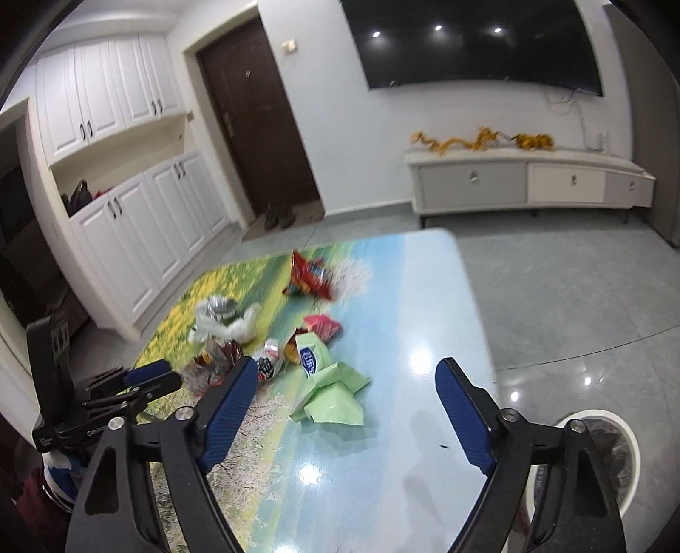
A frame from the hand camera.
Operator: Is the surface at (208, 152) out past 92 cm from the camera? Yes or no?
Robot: yes
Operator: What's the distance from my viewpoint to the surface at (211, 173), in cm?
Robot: 207.2 cm
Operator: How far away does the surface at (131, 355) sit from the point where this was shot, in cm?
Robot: 123.5 cm
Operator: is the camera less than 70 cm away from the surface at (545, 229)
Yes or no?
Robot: no
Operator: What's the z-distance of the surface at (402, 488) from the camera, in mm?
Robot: 157 mm
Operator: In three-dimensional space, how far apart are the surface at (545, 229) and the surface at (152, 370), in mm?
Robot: 1628 mm
